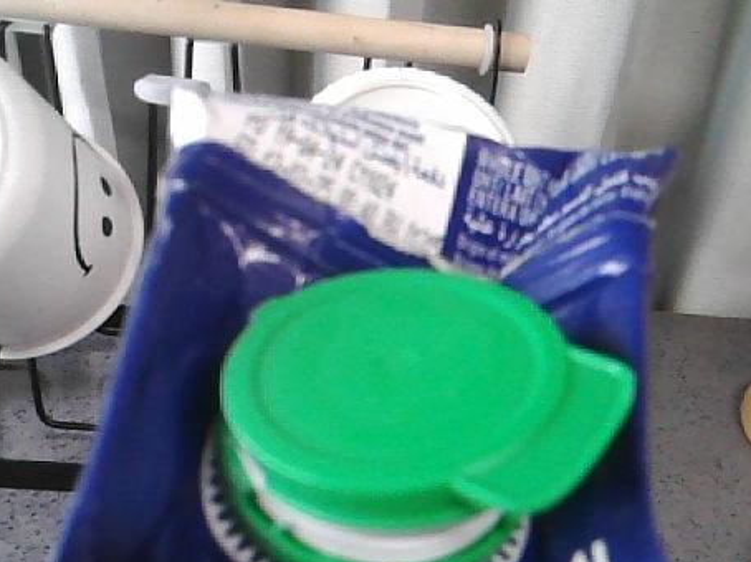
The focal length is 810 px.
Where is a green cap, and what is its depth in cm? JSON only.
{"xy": [399, 400], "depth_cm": 6.6}
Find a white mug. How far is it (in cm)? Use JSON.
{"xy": [14, 222], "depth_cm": 23.5}
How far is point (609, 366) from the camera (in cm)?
6.9
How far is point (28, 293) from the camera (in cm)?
24.8
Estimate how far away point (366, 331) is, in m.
0.070
